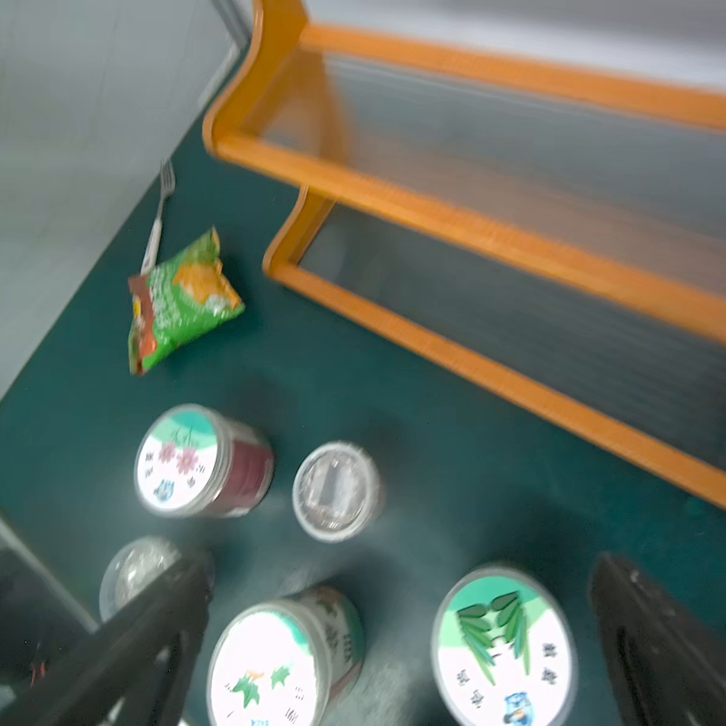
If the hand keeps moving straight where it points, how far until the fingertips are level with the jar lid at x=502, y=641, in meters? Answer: Around 0.085 m forward.
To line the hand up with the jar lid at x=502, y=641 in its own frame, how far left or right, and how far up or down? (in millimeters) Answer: Move the gripper 64 mm right and 168 mm down.
